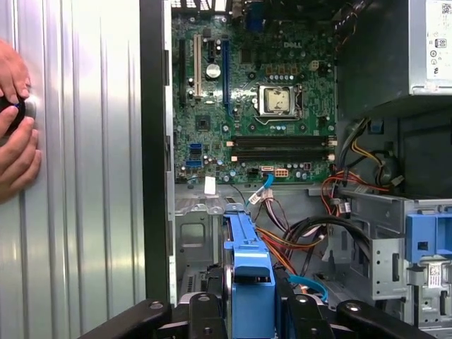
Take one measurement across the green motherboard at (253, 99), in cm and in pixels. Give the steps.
Real size ≈ 21.8 cm
Edge pixels: (253, 32), (255, 182)
Apparent size = sqrt((255 - 253)^2 + (182 - 32)^2) = 150 px
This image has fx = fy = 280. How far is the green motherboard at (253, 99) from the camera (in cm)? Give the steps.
Distance = focal length * real size / apparent size = 280 * 21.8 / 150 = 40.7 cm
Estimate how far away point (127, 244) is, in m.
0.41
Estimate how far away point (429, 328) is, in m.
0.28
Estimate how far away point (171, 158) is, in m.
0.25
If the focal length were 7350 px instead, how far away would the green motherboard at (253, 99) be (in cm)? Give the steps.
Distance = focal length * real size / apparent size = 7350 * 21.8 / 150 = 1068.2 cm
